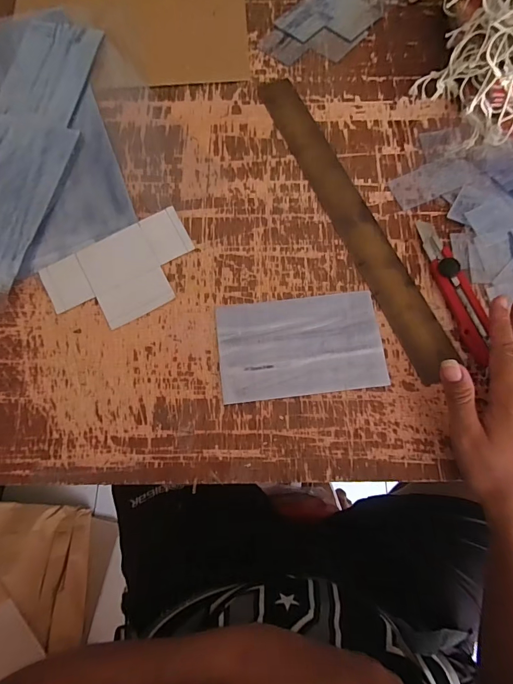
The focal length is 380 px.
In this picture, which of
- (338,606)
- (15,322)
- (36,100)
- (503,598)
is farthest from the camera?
(36,100)

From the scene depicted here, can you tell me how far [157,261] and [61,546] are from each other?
3.459 feet

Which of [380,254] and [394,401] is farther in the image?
[380,254]

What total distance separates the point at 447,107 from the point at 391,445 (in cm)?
44.8

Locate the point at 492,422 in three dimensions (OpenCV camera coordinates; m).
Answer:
(0.204, 0.069, 0.327)

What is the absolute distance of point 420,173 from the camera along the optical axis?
1.527 feet

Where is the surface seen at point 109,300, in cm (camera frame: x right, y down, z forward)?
(-16.5, -4.7, 42.2)

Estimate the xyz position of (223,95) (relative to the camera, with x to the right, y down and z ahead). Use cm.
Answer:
(-4.4, -33.4, 50.6)

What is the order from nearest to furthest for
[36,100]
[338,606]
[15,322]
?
[338,606]
[15,322]
[36,100]

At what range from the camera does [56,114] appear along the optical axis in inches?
19.09

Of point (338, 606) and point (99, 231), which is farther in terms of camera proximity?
point (99, 231)

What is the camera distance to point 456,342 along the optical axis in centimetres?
40.3

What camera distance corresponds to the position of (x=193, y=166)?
0.47 m

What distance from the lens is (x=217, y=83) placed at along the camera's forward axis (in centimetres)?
51.3

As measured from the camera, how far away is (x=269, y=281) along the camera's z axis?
427 millimetres

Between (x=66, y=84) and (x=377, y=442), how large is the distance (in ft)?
1.95

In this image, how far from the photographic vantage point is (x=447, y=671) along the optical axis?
0.45m

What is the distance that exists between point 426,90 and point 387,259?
0.864 ft

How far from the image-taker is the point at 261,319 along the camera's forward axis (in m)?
0.41

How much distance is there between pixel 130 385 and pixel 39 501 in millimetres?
950

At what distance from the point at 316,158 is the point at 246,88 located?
150 millimetres

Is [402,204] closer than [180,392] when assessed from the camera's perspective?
No

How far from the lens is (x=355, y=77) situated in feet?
1.69
